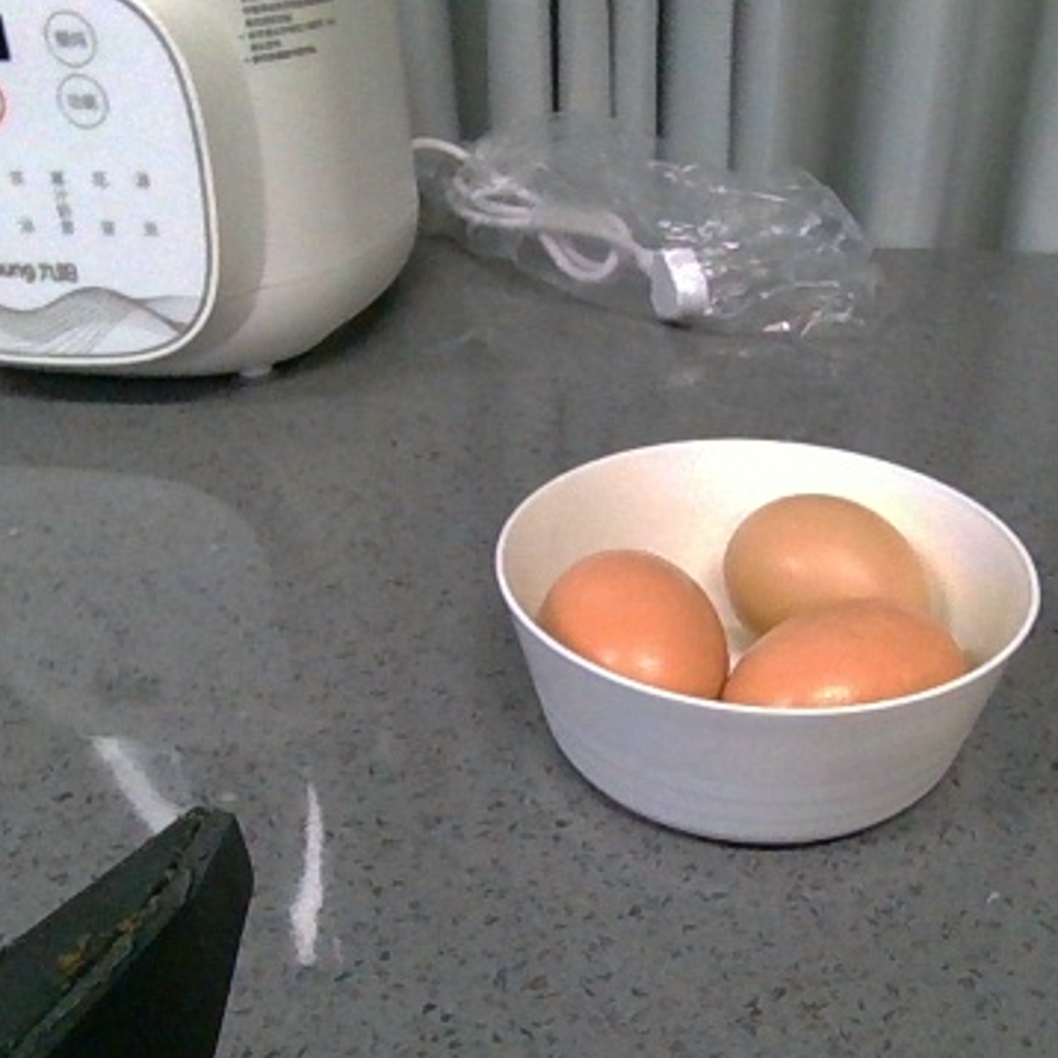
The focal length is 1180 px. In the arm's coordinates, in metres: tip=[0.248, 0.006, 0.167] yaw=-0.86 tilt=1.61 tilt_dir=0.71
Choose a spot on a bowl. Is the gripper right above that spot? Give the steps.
Bowl: pixel (707, 766)
Going straight down, the gripper lands: below the image
Error right in the image ≈ 0.010 m
Error up in the image ≈ 0.107 m
Image right, in the arm's axes = (cos(yaw), sin(yaw)) = (cos(-0.86), sin(-0.86)) = (0.652, -0.758)
Image up, in the arm's axes = (-sin(yaw), cos(yaw)) = (0.758, 0.652)
Move = error right * image right + error up * image up = 0.010 * (0.652, -0.758) + 0.107 * (0.758, 0.652) = (0.088, 0.062) m
New position = tip + move = (0.248, 0.006) + (0.088, 0.062) = (0.336, 0.068) m
Length of the move = sqrt(0.088^2 + 0.062^2) = 0.108 m
Lined up (within 0.02 m)? 0.108 >= 0.02, so no
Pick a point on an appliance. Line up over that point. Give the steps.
Appliance: pixel (96, 93)
Going straight down, the gripper lands: below the image
Error right in the image ≈ -0.176 m
Error up in the image ≈ 0.339 m
Image right, in the arm's axes = (cos(yaw), sin(yaw)) = (cos(-0.86), sin(-0.86)) = (0.652, -0.758)
Image up, in the arm's axes = (-sin(yaw), cos(yaw)) = (0.758, 0.652)
Move = error right * image right + error up * image up = -0.176 * (0.652, -0.758) + 0.339 * (0.758, 0.652) = (0.142, 0.354) m
New position = tip + move = (0.248, 0.006) + (0.142, 0.354) = (0.390, 0.360) m
Length of the move = sqrt(0.142^2 + 0.354^2) = 0.381 m
Lined up already (within 0.02 m)? 0.381 >= 0.02, so no
